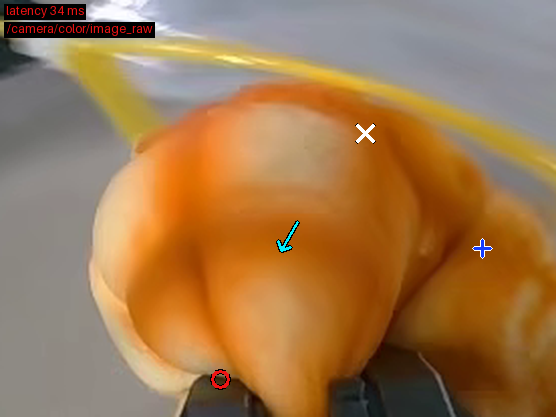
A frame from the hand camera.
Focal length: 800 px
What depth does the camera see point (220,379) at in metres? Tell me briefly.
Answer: Close to 0.081 m.
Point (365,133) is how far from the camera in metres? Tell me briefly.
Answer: Close to 0.093 m.
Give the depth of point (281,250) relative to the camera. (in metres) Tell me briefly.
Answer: Depth: 0.082 m.
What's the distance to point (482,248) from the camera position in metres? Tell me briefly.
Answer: 0.099 m.
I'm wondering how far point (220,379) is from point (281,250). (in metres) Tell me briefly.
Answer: About 0.015 m.
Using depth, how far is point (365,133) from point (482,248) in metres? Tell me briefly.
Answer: My estimate is 0.021 m.
